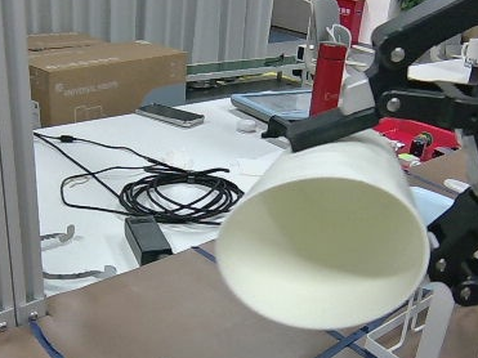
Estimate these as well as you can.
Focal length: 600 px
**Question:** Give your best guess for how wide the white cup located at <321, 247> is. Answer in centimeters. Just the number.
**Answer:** 10

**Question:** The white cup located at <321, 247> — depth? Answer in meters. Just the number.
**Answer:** 0.29

